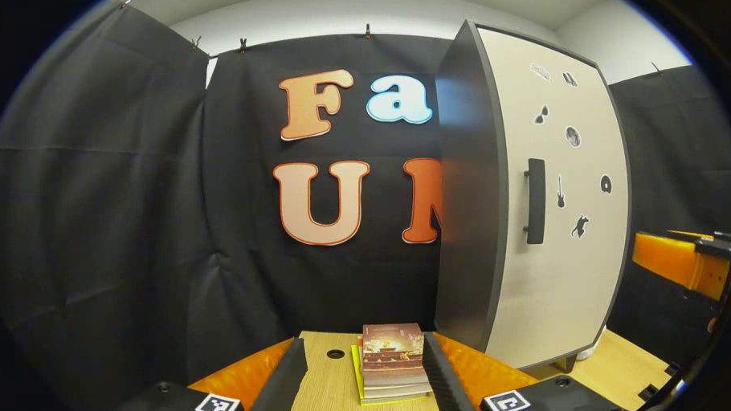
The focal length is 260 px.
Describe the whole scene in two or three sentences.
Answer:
A stack of books sits on a light wooden surface in front of black fabric decorated with large colourful letters. To the right stands a tall cabinet with dark sides, a pale door, a dark handle and several black-and-white stickers. Orange and black gripper parts show at the bottom of the view.
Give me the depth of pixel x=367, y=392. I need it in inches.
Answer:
18.5
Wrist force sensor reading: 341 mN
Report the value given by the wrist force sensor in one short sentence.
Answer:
The wrist force sensor reads 341 mN.
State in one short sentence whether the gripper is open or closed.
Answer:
The gripper is open.
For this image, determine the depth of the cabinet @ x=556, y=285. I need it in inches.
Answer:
15.2
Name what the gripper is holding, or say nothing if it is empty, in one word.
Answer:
Nothing
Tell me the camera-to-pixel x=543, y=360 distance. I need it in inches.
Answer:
15.6
